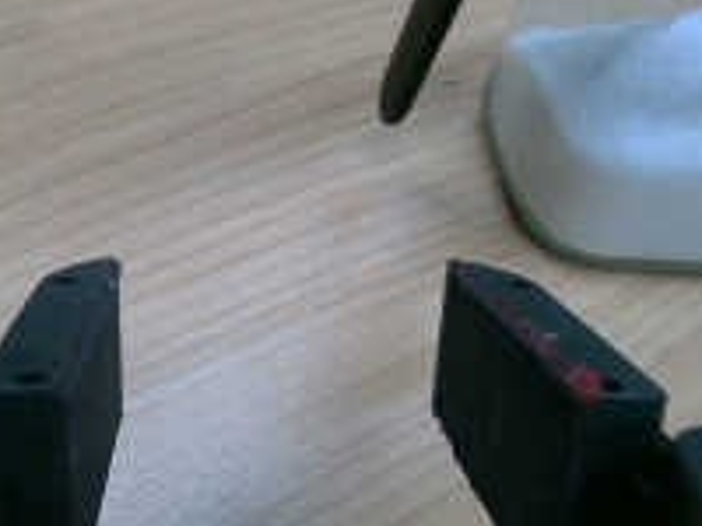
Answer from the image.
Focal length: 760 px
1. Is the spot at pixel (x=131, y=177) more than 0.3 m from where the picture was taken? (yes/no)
No.
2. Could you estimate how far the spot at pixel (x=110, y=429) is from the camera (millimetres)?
91 mm.
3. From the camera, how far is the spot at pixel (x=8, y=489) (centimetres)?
6.8 cm.
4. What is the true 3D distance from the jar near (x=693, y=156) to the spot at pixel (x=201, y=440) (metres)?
0.112 m.
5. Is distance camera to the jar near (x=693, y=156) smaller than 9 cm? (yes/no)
No.
